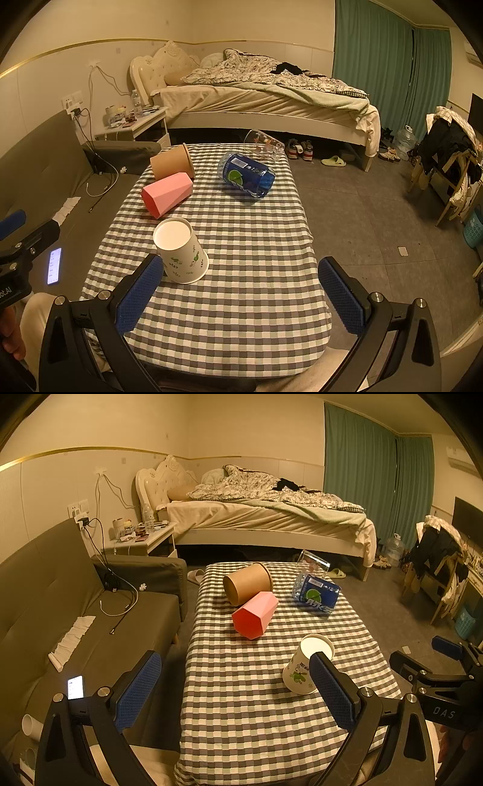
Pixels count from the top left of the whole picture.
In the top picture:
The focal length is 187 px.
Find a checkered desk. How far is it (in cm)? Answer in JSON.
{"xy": [242, 302], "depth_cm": 23.1}
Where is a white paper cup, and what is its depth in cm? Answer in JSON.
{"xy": [181, 256], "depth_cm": 21.4}
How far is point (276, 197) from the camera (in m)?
0.388
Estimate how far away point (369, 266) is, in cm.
77.6
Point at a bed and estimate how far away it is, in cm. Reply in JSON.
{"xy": [256, 99], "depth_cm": 124.4}
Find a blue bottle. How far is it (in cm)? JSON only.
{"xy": [248, 178], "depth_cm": 35.8}
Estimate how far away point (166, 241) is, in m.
0.211
